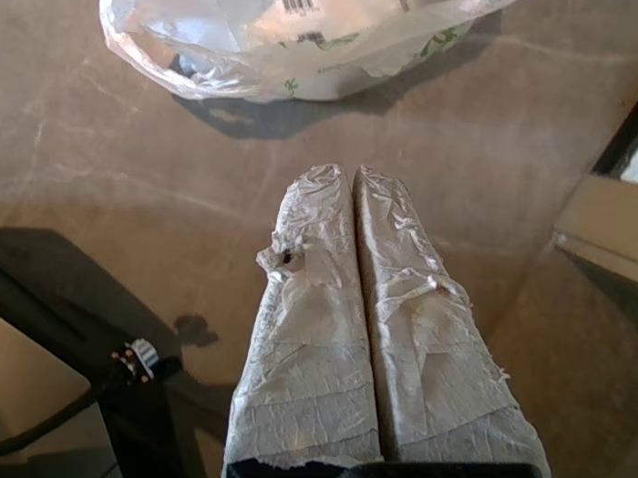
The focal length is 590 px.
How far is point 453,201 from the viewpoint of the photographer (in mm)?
674

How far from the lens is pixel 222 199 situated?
2.094 ft

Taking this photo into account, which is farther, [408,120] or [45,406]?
[408,120]

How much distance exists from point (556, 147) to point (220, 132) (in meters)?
0.38

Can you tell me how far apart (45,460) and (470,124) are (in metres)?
0.52

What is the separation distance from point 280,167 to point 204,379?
259 mm

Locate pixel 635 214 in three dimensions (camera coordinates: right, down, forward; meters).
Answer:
(0.306, -0.024, 0.579)

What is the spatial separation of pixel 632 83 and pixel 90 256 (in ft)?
2.09

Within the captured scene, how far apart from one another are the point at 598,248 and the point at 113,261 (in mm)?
515

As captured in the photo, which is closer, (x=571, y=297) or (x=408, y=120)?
(x=408, y=120)

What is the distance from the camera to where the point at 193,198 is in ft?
2.08

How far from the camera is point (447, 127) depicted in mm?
655

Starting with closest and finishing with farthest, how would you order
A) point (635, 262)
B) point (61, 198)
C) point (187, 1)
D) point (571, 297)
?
point (187, 1), point (635, 262), point (61, 198), point (571, 297)

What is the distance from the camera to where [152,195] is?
0.63 m

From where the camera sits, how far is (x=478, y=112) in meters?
0.66

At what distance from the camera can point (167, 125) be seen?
24.22 inches

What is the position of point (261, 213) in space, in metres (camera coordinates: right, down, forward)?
(-0.065, -0.028, 0.646)

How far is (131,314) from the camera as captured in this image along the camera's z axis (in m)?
0.65

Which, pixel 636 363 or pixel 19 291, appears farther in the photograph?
pixel 636 363

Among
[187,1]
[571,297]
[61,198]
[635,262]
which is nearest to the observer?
[187,1]

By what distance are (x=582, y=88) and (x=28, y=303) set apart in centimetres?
60.4

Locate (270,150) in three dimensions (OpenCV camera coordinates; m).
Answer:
(-0.054, -0.096, 0.635)

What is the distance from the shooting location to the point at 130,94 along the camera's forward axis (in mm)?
604
